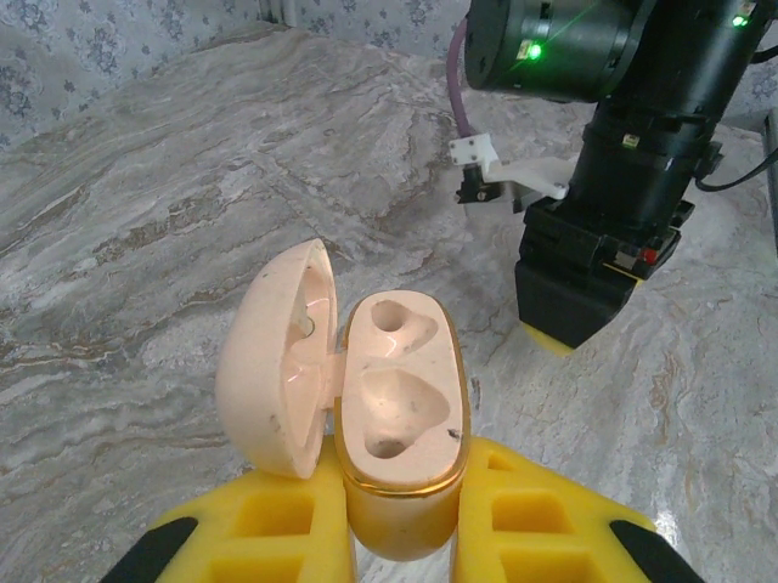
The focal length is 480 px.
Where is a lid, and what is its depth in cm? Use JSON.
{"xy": [274, 375], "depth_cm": 6.6}
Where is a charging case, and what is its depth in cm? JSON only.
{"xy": [393, 388], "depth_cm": 8.1}
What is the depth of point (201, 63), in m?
0.604
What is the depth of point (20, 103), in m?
0.480
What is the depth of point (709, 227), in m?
0.429
